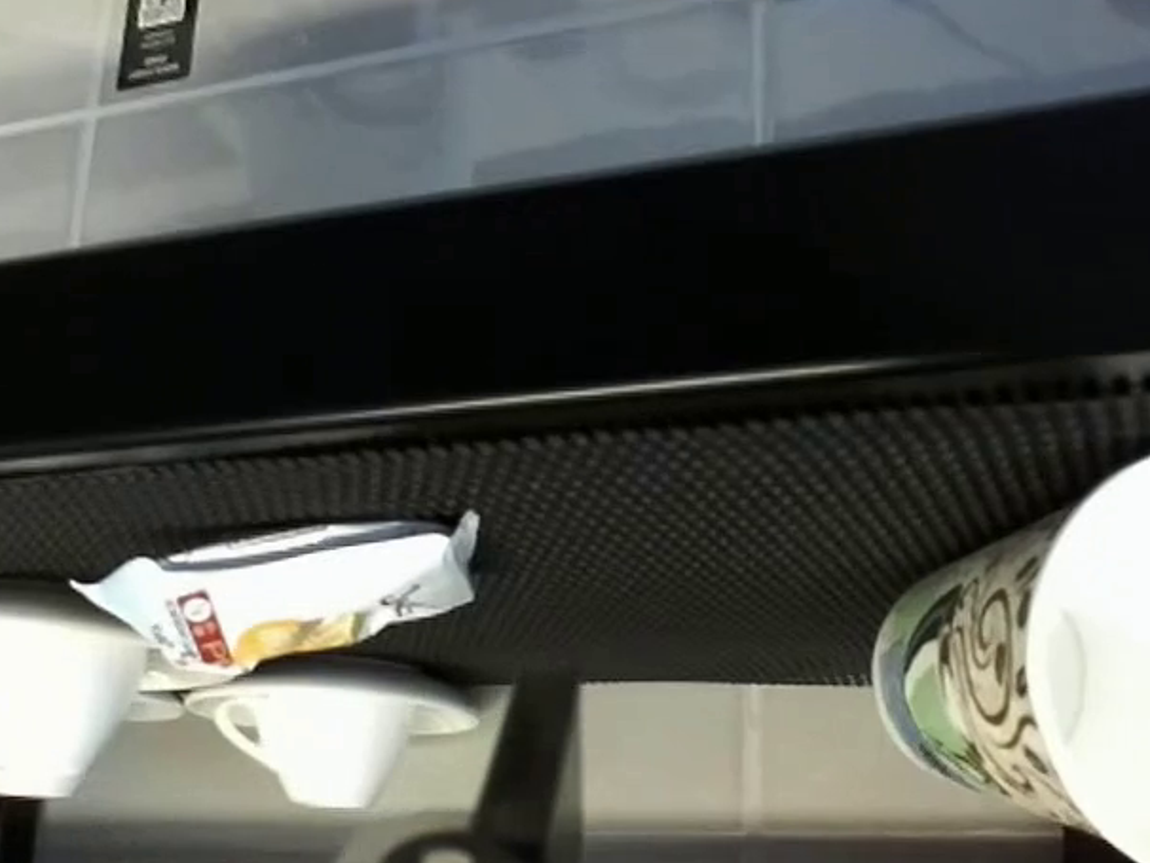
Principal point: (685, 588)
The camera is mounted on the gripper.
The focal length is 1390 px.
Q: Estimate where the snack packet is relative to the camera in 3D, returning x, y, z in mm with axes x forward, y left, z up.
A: (352, 98, -2)
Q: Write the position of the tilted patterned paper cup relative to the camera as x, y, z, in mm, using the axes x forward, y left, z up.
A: (307, -60, -20)
